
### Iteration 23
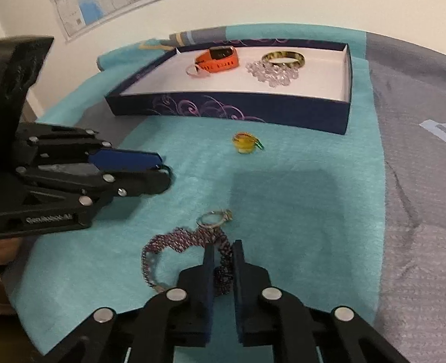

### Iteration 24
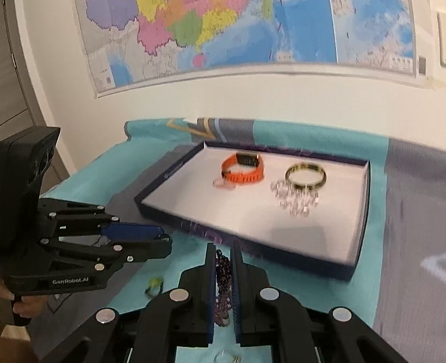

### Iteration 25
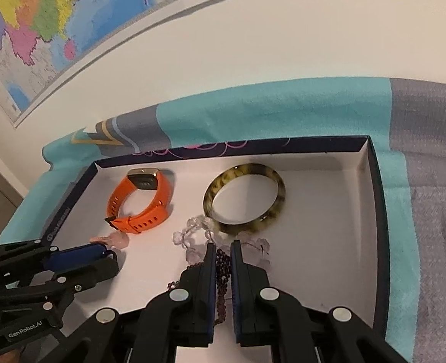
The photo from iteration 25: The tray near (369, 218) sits 4.9 inches from the camera.
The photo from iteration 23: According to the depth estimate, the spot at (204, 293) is 3.1 inches from the camera.
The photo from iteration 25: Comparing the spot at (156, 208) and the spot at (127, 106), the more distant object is the spot at (127, 106).
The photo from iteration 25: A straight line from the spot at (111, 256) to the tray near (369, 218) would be 7.8 inches long.
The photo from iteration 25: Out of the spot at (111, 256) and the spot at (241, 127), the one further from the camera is the spot at (241, 127).
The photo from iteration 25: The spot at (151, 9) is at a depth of 7.4 inches.
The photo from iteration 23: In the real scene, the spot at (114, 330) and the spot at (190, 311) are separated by 1.1 inches, point to point.
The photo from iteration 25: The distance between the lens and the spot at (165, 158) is 8.6 inches.
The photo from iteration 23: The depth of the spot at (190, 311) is 2.8 inches.
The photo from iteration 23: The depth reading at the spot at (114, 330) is 2.3 inches.
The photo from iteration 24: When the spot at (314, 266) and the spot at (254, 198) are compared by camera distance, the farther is the spot at (254, 198).
